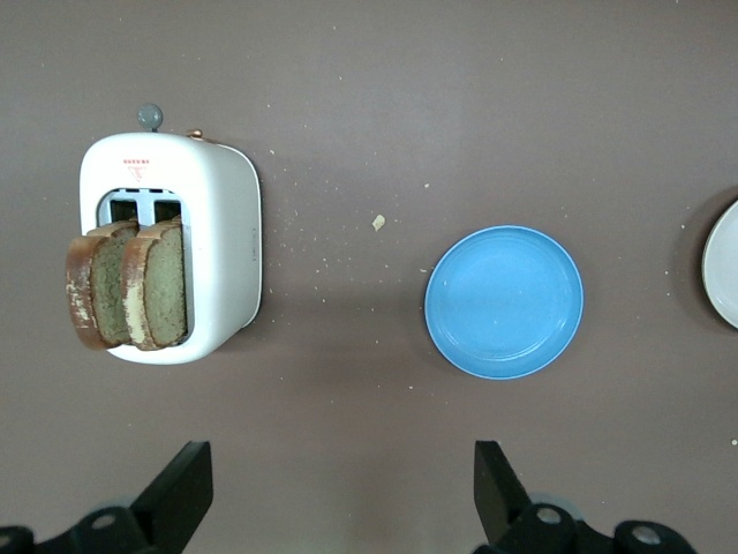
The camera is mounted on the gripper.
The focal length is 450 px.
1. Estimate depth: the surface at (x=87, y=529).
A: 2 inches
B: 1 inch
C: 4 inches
C: 4 inches
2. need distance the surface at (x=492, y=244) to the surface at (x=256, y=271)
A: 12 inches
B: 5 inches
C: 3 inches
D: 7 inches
A: 12 inches
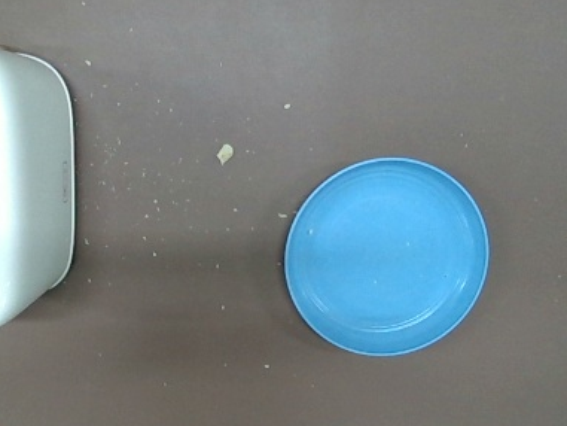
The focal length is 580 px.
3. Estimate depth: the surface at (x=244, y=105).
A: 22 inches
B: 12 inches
A: 22 inches
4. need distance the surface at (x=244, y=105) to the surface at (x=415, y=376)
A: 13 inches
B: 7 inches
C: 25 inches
A: 13 inches
